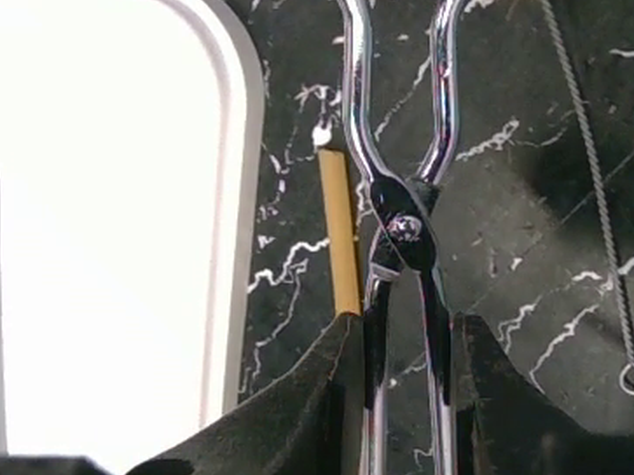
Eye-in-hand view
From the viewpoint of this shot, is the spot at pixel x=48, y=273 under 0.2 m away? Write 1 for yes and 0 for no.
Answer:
0
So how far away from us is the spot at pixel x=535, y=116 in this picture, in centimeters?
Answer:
19.4 cm
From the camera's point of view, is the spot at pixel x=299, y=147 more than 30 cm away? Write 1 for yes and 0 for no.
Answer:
0
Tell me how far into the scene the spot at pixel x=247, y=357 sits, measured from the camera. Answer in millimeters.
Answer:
268 mm
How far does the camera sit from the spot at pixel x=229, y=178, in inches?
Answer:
9.4 in
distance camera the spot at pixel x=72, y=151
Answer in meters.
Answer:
0.264 m
